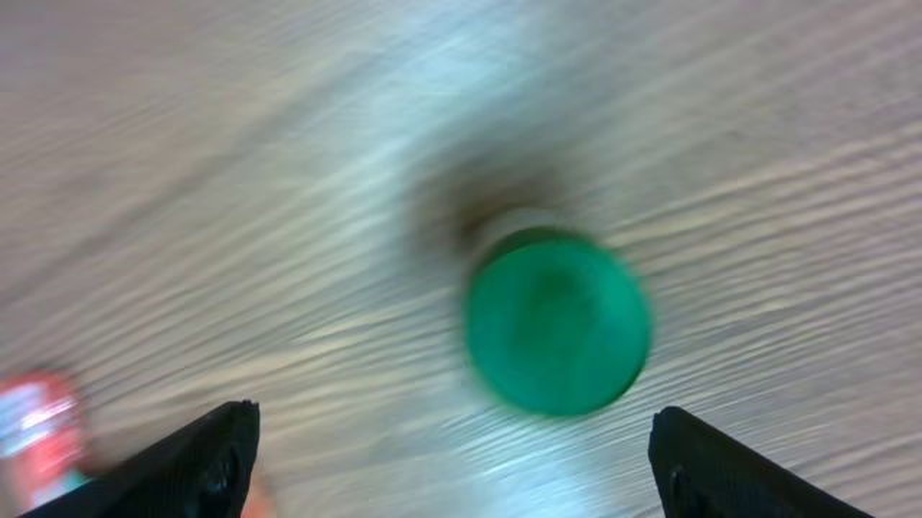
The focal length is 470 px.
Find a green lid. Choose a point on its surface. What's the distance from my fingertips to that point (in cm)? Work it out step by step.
Where the fingertips would meet: at (456, 428), depth ≈ 9.5 cm
Green lid: at (558, 314), depth ≈ 15.0 cm
Forward = object depth - fingertip depth = 15.0 - 9.5 = 5.5 cm
Right of the fingertips ≈ 3.3 cm
Down from the fingertips ≈ -1.6 cm
Total distance = √(forward² + right² + down²) = √(5.5² + 3.3² + (-1.6)²) = 6.6 cm
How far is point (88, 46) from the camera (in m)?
0.225
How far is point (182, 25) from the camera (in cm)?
22.0
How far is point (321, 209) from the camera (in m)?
0.237
